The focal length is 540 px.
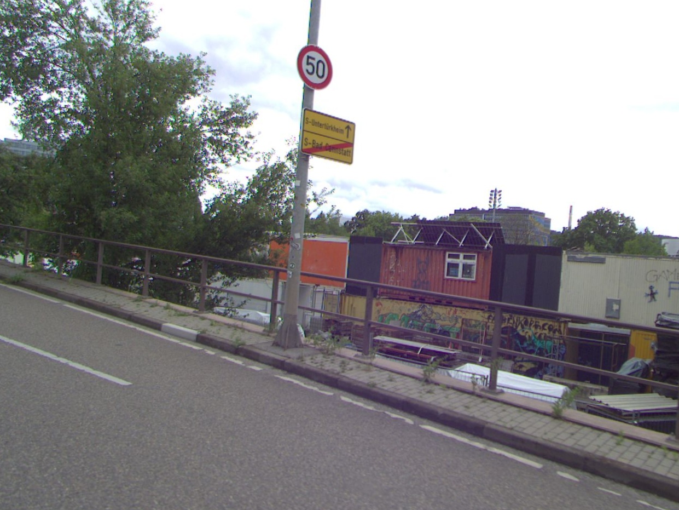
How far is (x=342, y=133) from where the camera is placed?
7.95 meters

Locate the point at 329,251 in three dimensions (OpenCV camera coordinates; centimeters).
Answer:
(-46, -20, 2975)

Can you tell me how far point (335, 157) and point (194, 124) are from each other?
568 inches

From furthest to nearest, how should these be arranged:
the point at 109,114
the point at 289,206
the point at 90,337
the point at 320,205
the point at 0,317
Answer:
the point at 320,205, the point at 289,206, the point at 109,114, the point at 0,317, the point at 90,337

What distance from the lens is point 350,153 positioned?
26.4ft

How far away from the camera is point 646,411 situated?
10.9 m

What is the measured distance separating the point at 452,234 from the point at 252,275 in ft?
43.0

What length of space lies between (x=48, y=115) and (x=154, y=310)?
410 inches

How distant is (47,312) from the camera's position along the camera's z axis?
397 inches

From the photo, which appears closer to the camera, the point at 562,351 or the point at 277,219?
the point at 277,219

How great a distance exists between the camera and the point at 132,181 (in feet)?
42.2

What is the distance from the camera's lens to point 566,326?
2163 centimetres

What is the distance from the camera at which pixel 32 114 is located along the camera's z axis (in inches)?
630

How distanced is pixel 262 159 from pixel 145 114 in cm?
318

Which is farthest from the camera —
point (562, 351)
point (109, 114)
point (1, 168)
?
point (1, 168)

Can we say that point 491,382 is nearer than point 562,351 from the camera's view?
Yes

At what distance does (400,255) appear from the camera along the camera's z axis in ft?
88.2

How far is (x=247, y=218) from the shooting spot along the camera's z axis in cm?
1565

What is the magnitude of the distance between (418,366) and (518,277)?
10192 millimetres

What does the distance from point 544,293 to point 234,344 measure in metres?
17.7

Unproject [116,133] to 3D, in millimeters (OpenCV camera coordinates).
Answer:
(-5218, -2769, 13770)

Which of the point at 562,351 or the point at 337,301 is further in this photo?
the point at 337,301

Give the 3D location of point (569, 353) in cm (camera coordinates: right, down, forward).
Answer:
(982, 403, 2189)
